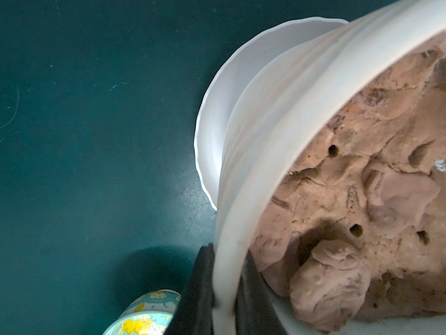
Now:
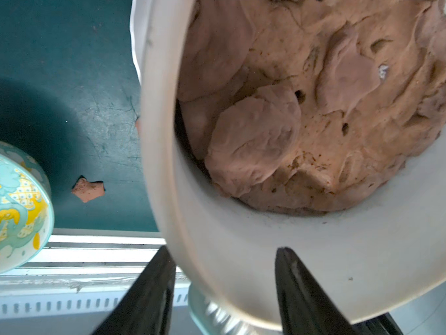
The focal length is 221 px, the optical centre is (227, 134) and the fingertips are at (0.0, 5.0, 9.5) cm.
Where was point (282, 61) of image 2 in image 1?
[324, 215]
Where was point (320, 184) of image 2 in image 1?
[427, 286]
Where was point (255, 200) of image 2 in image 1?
[361, 316]
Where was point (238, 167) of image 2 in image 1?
[325, 314]
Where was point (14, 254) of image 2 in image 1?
out of view
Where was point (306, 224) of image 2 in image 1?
[433, 329]
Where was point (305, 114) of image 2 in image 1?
[369, 243]
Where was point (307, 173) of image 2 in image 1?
[405, 278]
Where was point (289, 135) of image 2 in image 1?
[360, 279]
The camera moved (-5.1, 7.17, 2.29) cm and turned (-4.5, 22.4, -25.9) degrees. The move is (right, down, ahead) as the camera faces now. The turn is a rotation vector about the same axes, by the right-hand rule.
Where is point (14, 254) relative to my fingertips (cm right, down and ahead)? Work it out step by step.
In image 1: out of view, so can't triangulate
Estimated depth: about 21.1 cm
Right of the camera: about -20.3 cm
Down from the camera: about 10.7 cm
From the fingertips = (right, down, depth) - fingertips = (-20.3, 10.7, 21.1) - (0.0, 5.0, 9.5) = (-20.3, 5.7, 11.6) cm
Between the fingers? no
